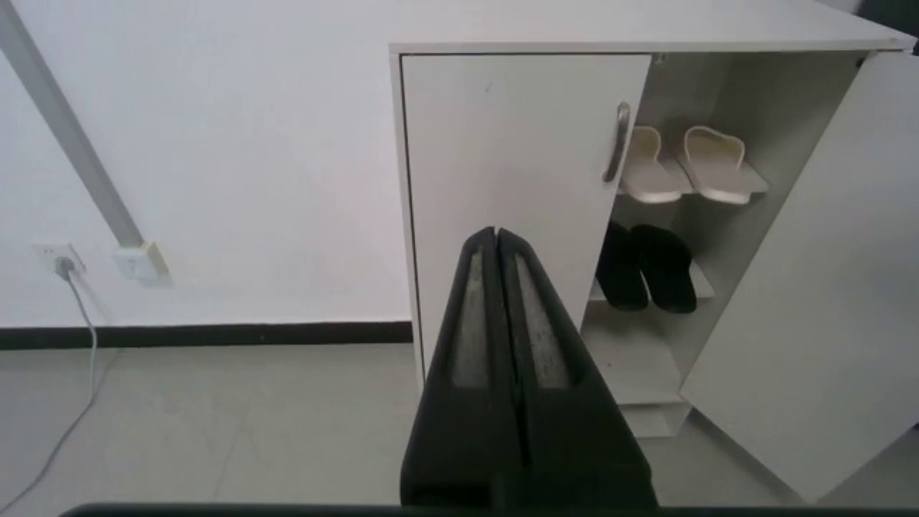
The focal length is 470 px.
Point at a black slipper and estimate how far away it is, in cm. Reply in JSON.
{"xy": [665, 257], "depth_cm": 92.2}
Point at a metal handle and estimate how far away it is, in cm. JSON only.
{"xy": [623, 114], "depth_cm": 55.1}
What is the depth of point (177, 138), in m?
0.886
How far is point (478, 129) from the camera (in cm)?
55.8
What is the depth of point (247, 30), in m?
0.770
